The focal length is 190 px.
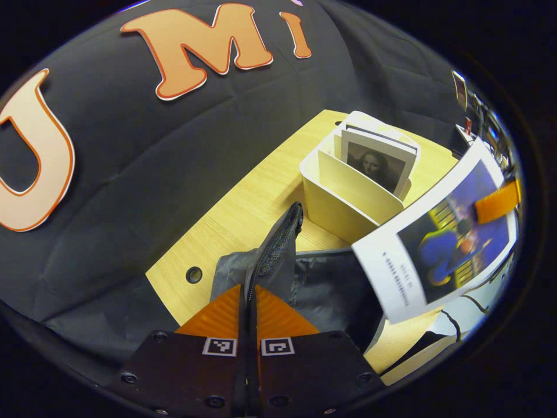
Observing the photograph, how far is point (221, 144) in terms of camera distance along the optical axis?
46.7 cm

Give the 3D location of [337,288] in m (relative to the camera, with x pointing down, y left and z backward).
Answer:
(0.195, -0.138, -0.362)

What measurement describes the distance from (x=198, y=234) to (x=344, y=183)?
1.503ft

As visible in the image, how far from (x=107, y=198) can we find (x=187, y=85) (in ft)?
1.069

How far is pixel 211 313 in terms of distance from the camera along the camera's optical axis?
8.9 cm

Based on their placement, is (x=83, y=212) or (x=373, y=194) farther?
(x=373, y=194)

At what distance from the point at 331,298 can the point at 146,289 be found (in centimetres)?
58.2

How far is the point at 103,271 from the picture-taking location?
297 millimetres

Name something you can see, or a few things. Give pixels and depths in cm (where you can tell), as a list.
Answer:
- blue-covered book (444, 243)
- cream bookshelf (348, 200)
- portrait cover (376, 165): 36.7 cm
- dark schoolbag (324, 285)

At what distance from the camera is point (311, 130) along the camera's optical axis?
78.2 cm

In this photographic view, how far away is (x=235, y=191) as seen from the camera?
62.3 cm

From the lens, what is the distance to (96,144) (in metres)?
0.188

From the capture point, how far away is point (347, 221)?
39.8cm

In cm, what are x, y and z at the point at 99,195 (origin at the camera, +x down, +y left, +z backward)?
(-3.5, 34.8, -23.8)

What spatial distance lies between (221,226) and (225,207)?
0.077 metres

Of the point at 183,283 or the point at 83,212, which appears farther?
the point at 183,283

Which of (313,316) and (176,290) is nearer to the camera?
(313,316)

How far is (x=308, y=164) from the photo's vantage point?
0.399 m
